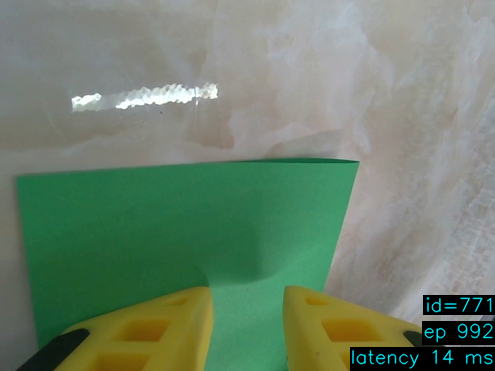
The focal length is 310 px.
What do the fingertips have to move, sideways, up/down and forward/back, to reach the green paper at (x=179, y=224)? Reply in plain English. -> 1.7 cm to the left, 2.9 cm up and 0.3 cm back to reach the green paper at (x=179, y=224).
